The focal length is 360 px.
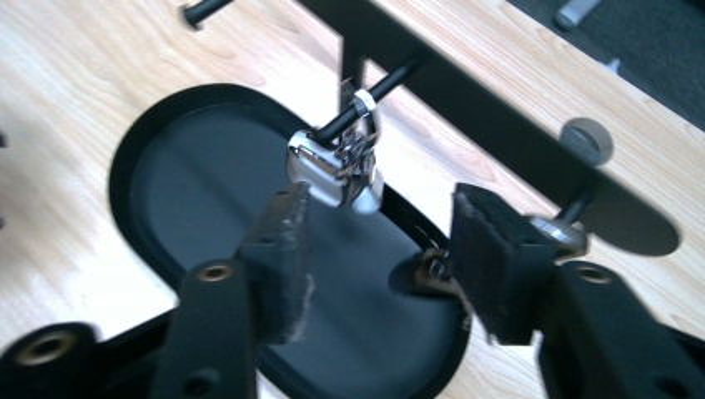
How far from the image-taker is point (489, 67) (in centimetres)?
34.4

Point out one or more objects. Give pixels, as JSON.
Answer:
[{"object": "small shiny key ring charm", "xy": [336, 170]}]

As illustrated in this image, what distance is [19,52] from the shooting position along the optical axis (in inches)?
12.66

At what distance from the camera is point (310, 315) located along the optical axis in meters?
0.27

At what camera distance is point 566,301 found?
64 mm

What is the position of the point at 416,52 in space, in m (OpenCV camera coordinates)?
(0.020, -0.046, 0.113)

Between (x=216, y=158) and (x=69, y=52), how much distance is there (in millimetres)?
177

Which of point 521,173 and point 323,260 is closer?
point 521,173

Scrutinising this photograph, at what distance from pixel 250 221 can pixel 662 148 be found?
0.37 metres

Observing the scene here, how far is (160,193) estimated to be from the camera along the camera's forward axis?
289 millimetres

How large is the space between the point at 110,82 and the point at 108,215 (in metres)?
0.12

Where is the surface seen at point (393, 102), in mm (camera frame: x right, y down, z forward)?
(37, -88, 328)

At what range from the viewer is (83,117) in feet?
1.01

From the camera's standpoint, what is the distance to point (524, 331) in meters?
0.08

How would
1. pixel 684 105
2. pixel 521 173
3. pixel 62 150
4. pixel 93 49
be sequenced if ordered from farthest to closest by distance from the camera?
pixel 684 105
pixel 93 49
pixel 62 150
pixel 521 173

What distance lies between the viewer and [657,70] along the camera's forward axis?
43.30 inches

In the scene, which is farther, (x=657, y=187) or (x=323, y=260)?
(x=657, y=187)

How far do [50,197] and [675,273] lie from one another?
0.51 meters
